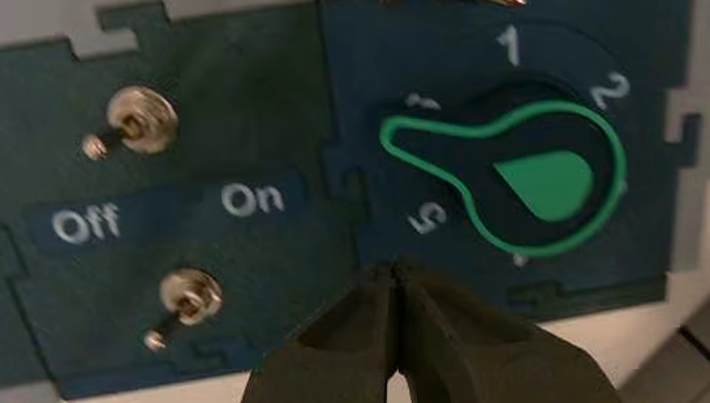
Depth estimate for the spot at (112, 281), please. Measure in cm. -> Looks like 17 cm.
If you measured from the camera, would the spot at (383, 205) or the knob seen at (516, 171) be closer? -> Closer: the knob seen at (516, 171)
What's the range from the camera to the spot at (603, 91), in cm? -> Somewhere near 16 cm.
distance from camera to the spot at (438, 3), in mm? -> Close to 144 mm.
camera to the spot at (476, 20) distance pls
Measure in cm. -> The spot at (476, 20) sits about 15 cm away.
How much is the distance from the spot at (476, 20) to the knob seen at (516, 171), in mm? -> I'd say 41 mm.
